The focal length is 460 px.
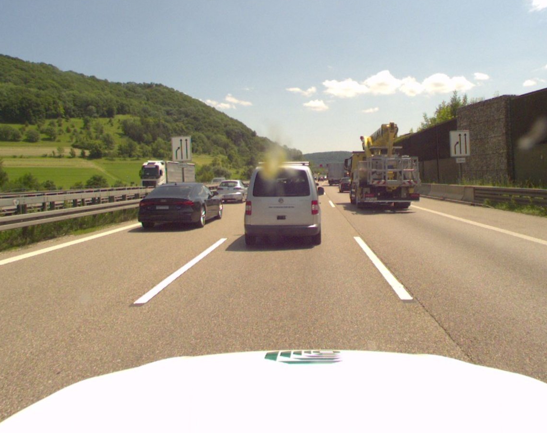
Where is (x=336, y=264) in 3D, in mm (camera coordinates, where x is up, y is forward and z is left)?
(-801, 8039, -1105)

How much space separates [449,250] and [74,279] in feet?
22.4

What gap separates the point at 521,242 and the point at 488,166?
20172 millimetres

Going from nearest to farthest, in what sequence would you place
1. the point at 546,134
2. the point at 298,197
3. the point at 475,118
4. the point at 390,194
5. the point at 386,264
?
the point at 386,264 → the point at 298,197 → the point at 390,194 → the point at 546,134 → the point at 475,118

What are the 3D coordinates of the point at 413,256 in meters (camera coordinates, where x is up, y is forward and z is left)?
(-0.71, 8.52, -2.61)

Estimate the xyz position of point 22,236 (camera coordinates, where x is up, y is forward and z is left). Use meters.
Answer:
(-0.46, 12.38, 6.43)

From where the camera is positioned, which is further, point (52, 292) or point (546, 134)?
point (546, 134)

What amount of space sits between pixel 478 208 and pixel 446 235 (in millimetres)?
10317

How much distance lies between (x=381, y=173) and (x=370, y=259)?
1357 centimetres

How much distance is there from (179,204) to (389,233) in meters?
5.93

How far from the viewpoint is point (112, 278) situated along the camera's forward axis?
24.2ft

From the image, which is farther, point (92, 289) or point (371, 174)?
point (371, 174)

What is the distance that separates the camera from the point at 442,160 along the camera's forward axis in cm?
3530

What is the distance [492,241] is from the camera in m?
10.2

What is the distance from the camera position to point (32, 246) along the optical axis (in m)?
11.9

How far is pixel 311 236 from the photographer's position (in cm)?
1037

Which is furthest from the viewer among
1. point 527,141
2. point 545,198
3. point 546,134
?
point 527,141

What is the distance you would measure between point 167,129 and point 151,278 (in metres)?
23.5

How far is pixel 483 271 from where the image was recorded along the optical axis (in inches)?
282

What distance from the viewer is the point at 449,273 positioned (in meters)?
7.18

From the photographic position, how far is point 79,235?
1378 centimetres

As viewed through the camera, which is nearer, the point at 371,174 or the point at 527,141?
the point at 371,174

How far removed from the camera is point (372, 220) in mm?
15587
